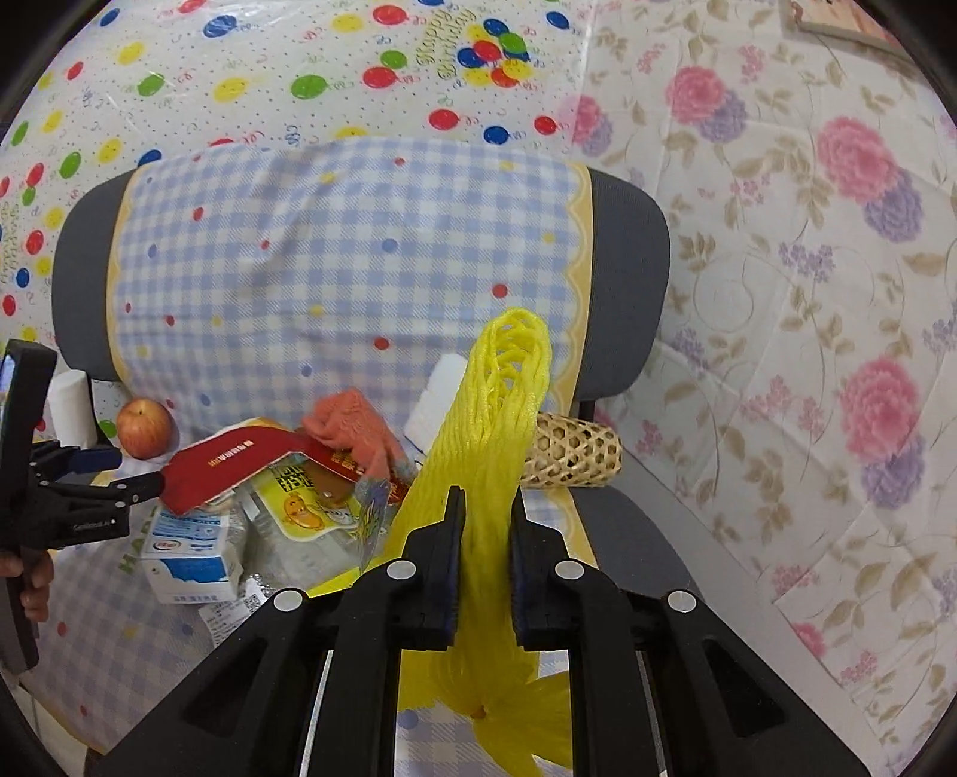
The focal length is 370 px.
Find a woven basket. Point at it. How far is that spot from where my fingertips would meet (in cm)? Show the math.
Where the fingertips would meet: at (485, 509), depth ≈ 12.9 cm
Woven basket: at (575, 458), depth ≈ 36.3 cm
Ahead = object depth − fingertip depth = 36.3 − 12.9 = 23.4 cm
Right of the fingertips ≈ 9.3 cm
Down from the fingertips ≈ 1.5 cm
Distance = √(ahead² + right² + down²) = √(23.4² + 9.3² + 1.5²) = 25.2 cm
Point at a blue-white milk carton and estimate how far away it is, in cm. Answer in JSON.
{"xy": [186, 553], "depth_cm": 16.3}
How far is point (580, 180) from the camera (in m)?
0.34
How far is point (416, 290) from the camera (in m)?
0.34
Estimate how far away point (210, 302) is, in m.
0.28
